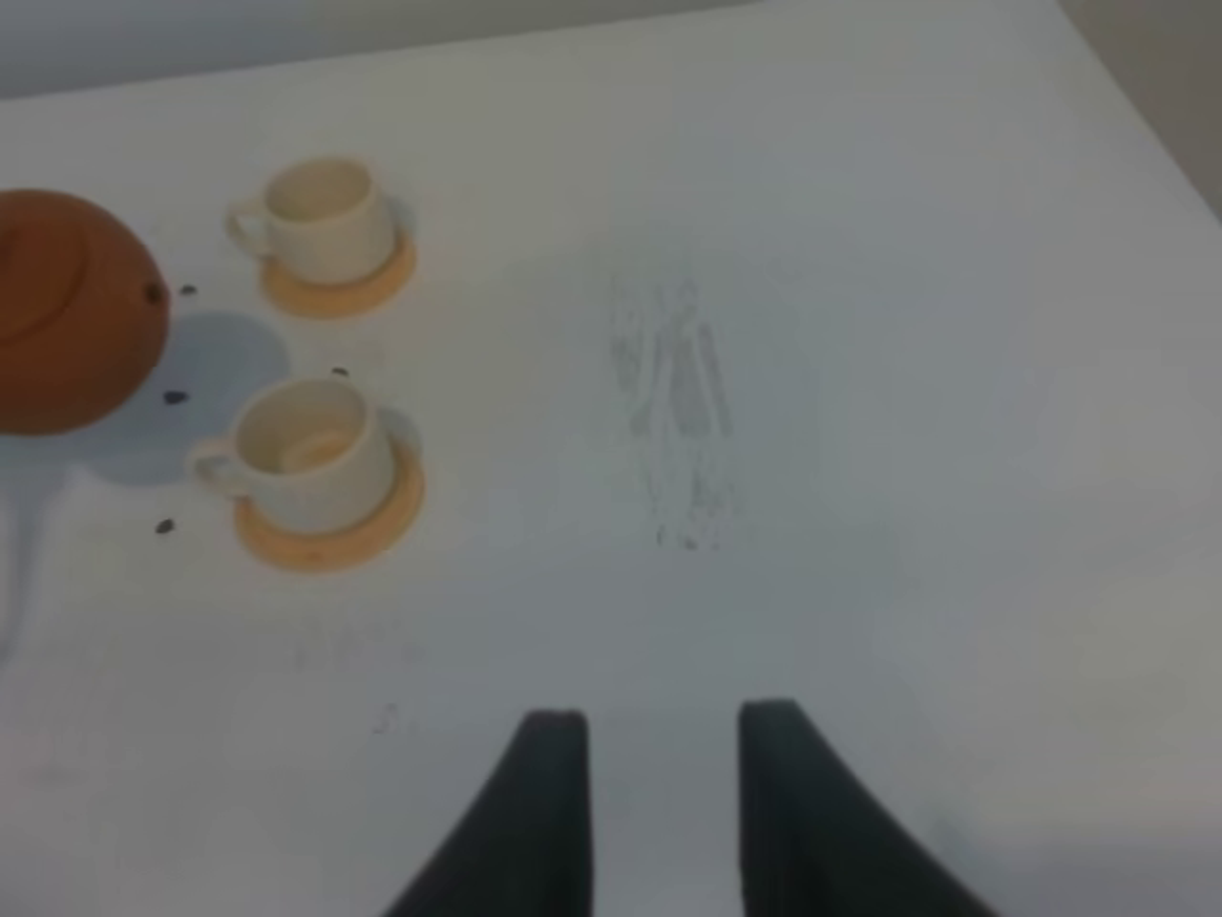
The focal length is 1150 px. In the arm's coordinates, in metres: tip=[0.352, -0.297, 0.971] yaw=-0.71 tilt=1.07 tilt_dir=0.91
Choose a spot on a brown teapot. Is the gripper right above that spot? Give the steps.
Brown teapot: at (60, 318)
Going straight down, the gripper lands: below the image
Error right in the image ~ -0.177 m
Error up in the image ~ 0.198 m
Image right, in the arm's axes = (cos(yaw), sin(yaw)) = (cos(-0.71), sin(-0.71)) = (0.758, -0.652)
Image up, in the arm's axes = (-sin(yaw), cos(yaw)) = (0.652, 0.758)
Move = error right * image right + error up * image up = -0.177 * (0.758, -0.652) + 0.198 * (0.652, 0.758) = (-0.005, 0.265) m
New position = tip + move = (0.352, -0.297) + (-0.005, 0.265) = (0.347, -0.032) m
Length of the move = sqrt((-0.005)**2 + 0.265**2) = 0.265 m
Lined up (within 0.02 m)? 0.265 >= 0.02, so no
